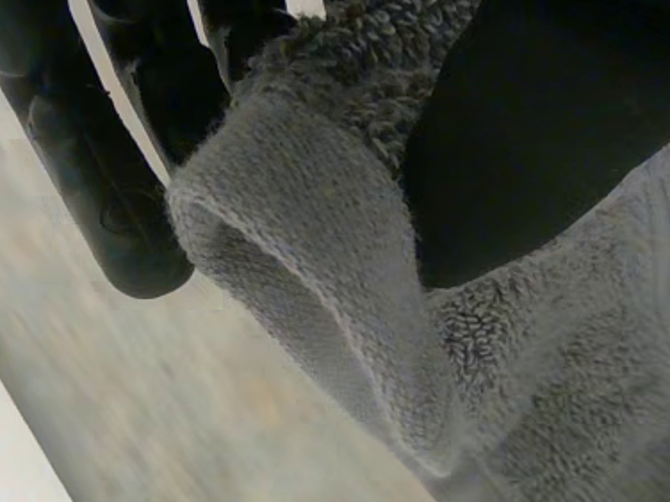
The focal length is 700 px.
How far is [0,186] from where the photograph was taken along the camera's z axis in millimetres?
625

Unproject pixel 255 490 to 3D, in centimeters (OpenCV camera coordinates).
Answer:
(-6.3, 19.1, 54.8)

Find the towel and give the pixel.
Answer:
(337, 264)

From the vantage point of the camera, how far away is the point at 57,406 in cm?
57.8

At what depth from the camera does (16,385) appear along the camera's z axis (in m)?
0.585

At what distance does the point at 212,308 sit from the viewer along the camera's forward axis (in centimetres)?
56.9

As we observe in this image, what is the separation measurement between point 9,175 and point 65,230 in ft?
0.256

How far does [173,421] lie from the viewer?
56.3 centimetres

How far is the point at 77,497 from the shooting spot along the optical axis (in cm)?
57.0

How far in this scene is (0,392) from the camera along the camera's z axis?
24.15 inches

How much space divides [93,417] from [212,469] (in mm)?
110

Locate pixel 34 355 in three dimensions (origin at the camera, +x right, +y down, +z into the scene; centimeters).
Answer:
(-25.3, 8.8, 58.6)

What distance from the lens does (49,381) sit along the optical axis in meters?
0.582

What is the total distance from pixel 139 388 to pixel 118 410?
25mm
